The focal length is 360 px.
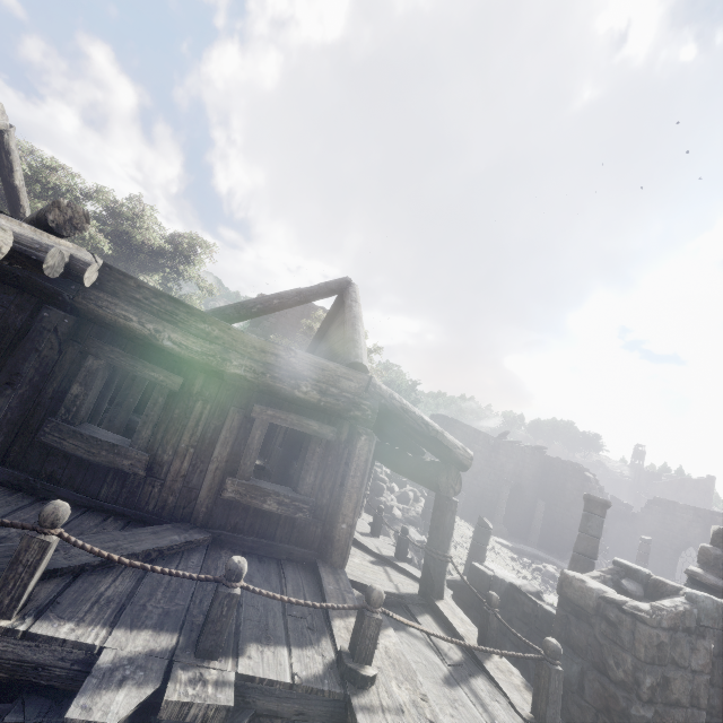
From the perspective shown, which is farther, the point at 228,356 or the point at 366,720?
the point at 228,356

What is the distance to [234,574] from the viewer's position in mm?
3164

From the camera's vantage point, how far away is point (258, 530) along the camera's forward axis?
5.36 m

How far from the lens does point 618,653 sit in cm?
493

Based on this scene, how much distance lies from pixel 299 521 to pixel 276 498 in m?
0.57

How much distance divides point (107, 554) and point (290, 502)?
8.89 ft

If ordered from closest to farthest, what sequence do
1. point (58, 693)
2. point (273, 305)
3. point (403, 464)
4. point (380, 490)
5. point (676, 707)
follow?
point (58, 693) → point (676, 707) → point (403, 464) → point (273, 305) → point (380, 490)

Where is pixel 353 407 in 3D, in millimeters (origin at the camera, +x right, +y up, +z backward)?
(-139, -748, -5914)

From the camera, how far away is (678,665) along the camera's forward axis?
190 inches

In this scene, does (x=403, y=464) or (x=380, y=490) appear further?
(x=380, y=490)

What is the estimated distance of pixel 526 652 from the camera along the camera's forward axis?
6352 mm

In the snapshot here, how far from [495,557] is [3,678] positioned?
706 inches

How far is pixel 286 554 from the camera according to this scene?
17.6 feet

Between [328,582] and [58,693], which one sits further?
[328,582]

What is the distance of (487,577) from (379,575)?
2621 mm

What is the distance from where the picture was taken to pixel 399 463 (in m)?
8.09

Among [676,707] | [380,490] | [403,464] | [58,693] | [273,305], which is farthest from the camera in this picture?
[380,490]

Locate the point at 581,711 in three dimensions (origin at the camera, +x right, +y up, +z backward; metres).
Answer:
(3.06, -4.87, -5.04)

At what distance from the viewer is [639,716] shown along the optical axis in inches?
178

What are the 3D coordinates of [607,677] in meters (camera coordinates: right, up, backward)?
(3.35, -4.31, -4.93)

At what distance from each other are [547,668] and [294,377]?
476cm

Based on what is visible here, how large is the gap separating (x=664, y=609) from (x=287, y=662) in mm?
5067

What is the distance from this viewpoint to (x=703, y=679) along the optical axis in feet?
16.3
